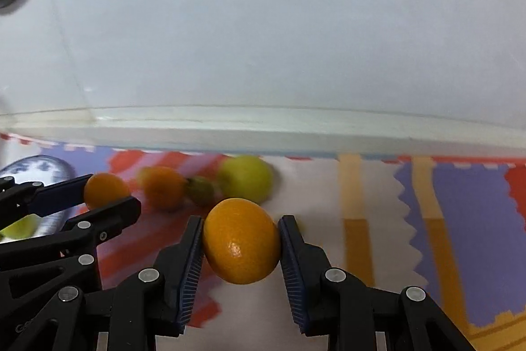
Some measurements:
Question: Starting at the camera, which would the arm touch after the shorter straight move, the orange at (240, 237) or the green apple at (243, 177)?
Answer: The orange

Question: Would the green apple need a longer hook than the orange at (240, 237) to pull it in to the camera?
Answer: Yes

